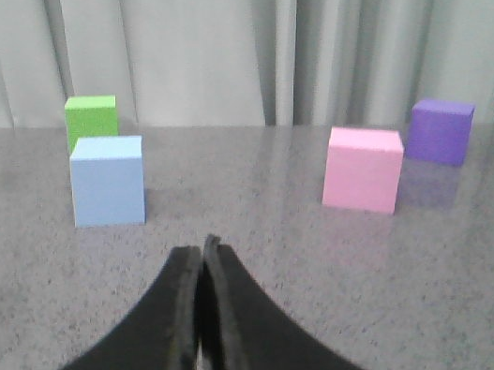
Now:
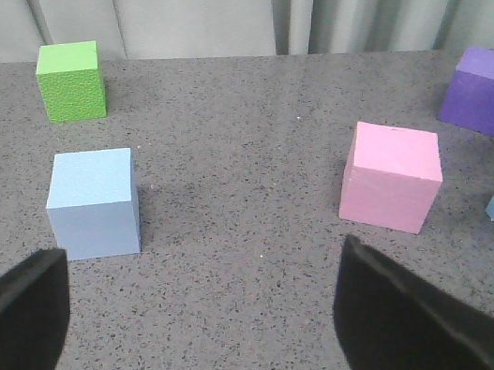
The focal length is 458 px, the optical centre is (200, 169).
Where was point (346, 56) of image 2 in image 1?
[326, 126]
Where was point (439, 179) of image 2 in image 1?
[400, 150]
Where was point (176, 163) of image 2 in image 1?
[178, 177]
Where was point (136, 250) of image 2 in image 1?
[141, 219]
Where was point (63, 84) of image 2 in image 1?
[85, 119]
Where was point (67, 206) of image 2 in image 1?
[87, 159]
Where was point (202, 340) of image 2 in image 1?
hidden
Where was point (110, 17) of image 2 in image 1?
[126, 88]
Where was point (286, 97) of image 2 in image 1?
[274, 145]
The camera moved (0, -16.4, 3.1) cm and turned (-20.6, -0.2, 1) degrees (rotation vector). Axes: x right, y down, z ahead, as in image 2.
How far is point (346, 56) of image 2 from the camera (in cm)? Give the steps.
Same point in image 1: (326, 126)
Lens distortion: small
Without the rotation = (326, 126) rotated by (20.6, 0.2, -1) degrees = (339, -57)
Shift in y = -57 - 56 = -113 px
Pixels from centre = -57 - 169 = -226 px
Depth = (focal length * move down - pixels from centre * move ahead) / shift = (458 * (-16.4) - (-226) * 3.1) / (-113) = (-7511.2 - (-700.6)) / (-113) = -6810.6 / (-113) = 60.3 cm
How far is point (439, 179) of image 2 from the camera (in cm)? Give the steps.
Same point in image 1: (400, 150)
Lens distortion: small
Without the rotation = (400, 150) rotated by (20.6, 0.2, -1) degrees = (417, -29)
Shift in y = -29 - 179 = -208 px
Pixels from centre = -29 - 169 = -198 px
Depth = (focal length * move down - pixels from centre * move ahead) / shift = (458 * (-16.4) - (-198) * 3.1) / (-208) = (-7511.2 - (-613.8)) / (-208) = -6897.4 / (-208) = 33.2 cm
